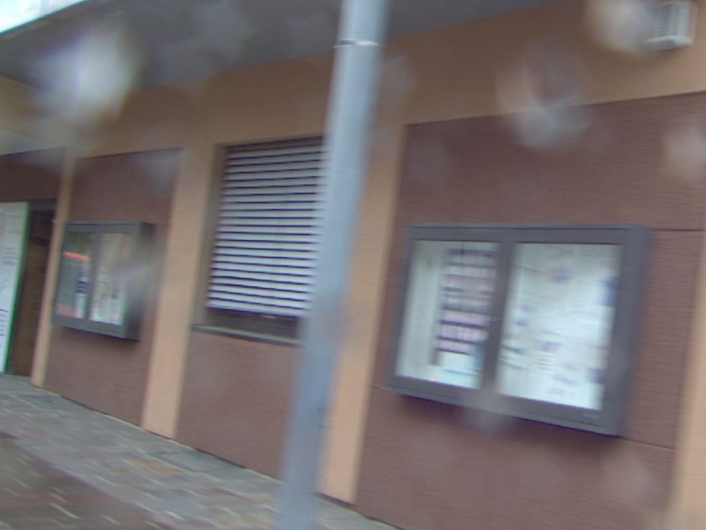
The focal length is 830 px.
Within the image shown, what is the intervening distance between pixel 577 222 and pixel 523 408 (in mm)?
1193

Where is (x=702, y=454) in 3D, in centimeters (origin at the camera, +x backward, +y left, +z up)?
(-422, -190, -99)

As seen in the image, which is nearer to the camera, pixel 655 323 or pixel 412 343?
pixel 655 323

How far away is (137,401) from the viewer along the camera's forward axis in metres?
9.35

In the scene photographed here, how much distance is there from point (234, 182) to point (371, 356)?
3.04m

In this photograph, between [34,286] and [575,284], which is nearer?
[575,284]

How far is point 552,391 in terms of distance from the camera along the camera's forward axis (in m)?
5.21

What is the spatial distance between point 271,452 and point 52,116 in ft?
19.5

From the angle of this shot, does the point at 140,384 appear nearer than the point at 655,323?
No

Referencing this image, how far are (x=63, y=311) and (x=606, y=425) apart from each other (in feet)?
26.6

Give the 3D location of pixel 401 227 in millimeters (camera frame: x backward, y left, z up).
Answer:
(-6503, -390, 278)

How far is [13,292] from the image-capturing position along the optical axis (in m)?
12.7

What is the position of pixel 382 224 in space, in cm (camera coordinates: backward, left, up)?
(-667, -24, 30)

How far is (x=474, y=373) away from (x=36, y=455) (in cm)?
383

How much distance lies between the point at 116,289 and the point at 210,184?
7.12 ft

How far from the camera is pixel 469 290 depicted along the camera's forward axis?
5901mm

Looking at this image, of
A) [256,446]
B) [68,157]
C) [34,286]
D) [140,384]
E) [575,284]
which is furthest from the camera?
[34,286]

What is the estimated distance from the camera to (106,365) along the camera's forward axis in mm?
10028

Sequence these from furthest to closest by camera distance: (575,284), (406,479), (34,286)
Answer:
(34,286) > (406,479) > (575,284)

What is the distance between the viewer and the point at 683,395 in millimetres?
4415

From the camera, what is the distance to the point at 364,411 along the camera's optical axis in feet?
21.2

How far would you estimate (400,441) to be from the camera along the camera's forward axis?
242 inches

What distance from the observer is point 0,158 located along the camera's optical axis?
13520mm
